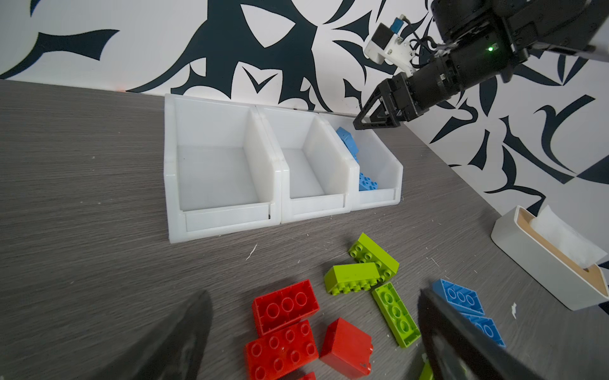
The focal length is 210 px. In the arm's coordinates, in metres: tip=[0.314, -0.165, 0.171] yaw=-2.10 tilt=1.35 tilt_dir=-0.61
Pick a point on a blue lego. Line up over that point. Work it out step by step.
Blue lego: pixel (461, 297)
Going straight down, the gripper lands at: (255, 372)
Offset right in the picture ≈ 0.286 m
Offset up in the picture ≈ 0.093 m
Picture right, in the arm's axes = (cos(yaw), sin(yaw)) = (cos(-2.10), sin(-2.10)) = (-0.505, -0.863)
Picture up, in the arm's axes = (-sin(yaw), cos(yaw)) = (0.863, -0.505)
Move = offset right × picture right + offset up × picture up = 0.286 × (-0.505, -0.863) + 0.093 × (0.863, -0.505) = (-0.064, -0.294) m
New position = tip + move = (0.314, -0.165) + (-0.064, -0.294) = (0.250, -0.459) m
Distance to move = √((-0.064)² + (-0.294)²) = 0.301 m
Lined up to begin with (within 0.02 m)? 0.301 ≥ 0.02, so no
